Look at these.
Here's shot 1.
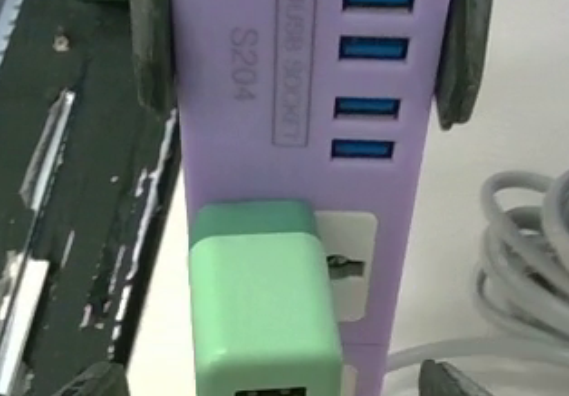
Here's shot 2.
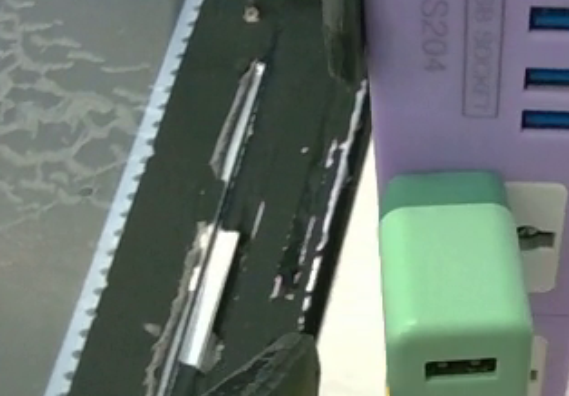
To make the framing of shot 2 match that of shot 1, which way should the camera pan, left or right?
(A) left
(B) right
B
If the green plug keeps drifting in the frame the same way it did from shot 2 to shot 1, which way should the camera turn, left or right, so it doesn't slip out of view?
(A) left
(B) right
A
